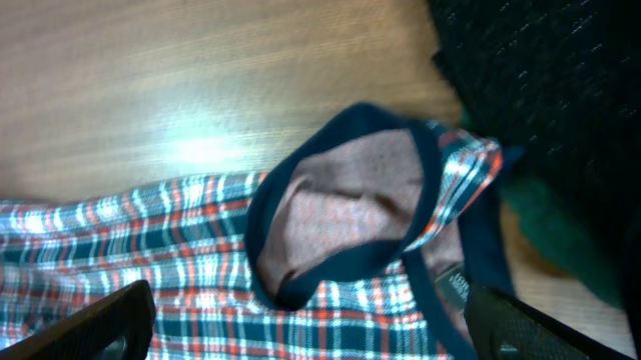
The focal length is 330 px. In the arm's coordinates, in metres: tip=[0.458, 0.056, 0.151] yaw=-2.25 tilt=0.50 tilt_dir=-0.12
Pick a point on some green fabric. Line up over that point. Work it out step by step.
Green fabric: at (557, 234)
Spot straight below the gripper: (375, 224)
Error right in the picture: about 0.114 m
Error up in the picture: about -0.002 m
Picture right, in the arm's axes = (cos(yaw), sin(yaw)) = (cos(-2.25), sin(-2.25)) = (-0.628, -0.778)
Picture up, in the arm's axes = (-sin(yaw), cos(yaw)) = (0.778, -0.628)
Move = error right * picture right + error up * picture up = 0.114 * (-0.628, -0.778) + (-0.002) * (0.778, -0.628) = (-0.073, -0.087) m
Goal = tip + move = (0.458, 0.056) + (-0.073, -0.087) = (0.385, -0.031) m
Length of the move = sqrt((-0.073)^2 + (-0.087)^2) = 0.114 m
Already lined up (within 0.02 m)? 0.114 >= 0.02, so no
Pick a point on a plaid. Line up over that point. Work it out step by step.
Plaid: at (158, 233)
Spot straight below the gripper: (375, 224)
Error right in the picture: about -0.205 m
Error up in the picture: about -0.020 m
Picture right, in the arm's axes = (cos(yaw), sin(yaw)) = (cos(-2.25), sin(-2.25)) = (-0.628, -0.778)
Picture up, in the arm's axes = (-sin(yaw), cos(yaw)) = (0.778, -0.628)
Move = error right * picture right + error up * picture up = -0.205 * (-0.628, -0.778) + (-0.020) * (0.778, -0.628) = (0.113, 0.172) m
Goal = tip + move = (0.458, 0.056) + (0.113, 0.172) = (0.571, 0.228) m
Length of the move = sqrt(0.113^2 + 0.172^2) = 0.206 m
Already lined up (within 0.02 m)? 0.206 >= 0.02, so no
